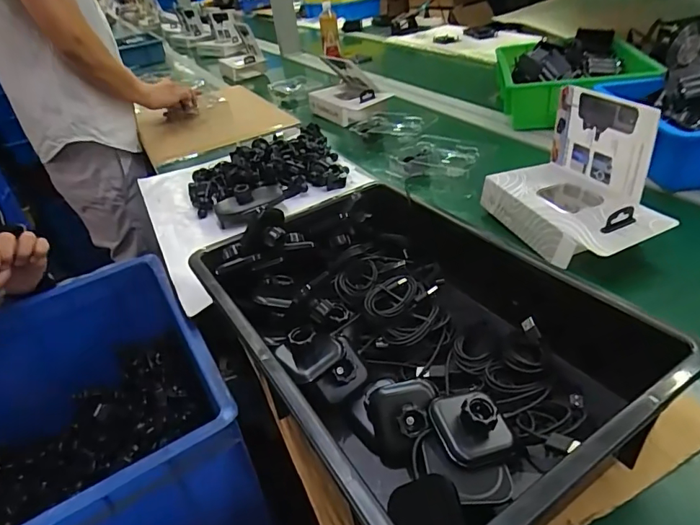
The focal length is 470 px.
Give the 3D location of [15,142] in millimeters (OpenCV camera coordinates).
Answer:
(-1035, -371, 1450)

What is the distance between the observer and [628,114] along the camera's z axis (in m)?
0.572

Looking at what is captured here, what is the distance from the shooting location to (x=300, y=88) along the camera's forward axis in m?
1.346

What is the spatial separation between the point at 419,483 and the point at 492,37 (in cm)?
180.5

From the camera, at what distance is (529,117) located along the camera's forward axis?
3.114ft

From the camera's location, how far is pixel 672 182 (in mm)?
691

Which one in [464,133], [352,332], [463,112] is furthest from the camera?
[463,112]

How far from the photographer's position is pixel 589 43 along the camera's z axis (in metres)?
1.106

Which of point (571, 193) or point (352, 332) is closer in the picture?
point (352, 332)

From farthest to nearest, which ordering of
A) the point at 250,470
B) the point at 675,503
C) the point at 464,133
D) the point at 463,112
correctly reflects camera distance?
the point at 463,112 > the point at 464,133 > the point at 250,470 > the point at 675,503

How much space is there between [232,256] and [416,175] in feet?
1.486

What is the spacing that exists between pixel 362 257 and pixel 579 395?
0.800 ft

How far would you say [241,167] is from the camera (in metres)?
0.832

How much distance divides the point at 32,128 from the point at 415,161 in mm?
930

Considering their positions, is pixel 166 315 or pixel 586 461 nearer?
pixel 586 461

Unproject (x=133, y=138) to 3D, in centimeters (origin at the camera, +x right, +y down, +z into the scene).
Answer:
(-55.4, -31.6, 119.7)

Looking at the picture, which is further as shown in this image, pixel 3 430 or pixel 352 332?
pixel 3 430

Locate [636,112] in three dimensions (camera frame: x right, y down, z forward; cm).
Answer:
(34.6, -18.1, 56.6)

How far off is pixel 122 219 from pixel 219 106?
405 mm

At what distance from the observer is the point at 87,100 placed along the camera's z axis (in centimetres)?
111.3

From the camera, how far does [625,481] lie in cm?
35.4

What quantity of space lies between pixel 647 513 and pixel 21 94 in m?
1.345

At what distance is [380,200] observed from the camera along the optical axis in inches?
23.62
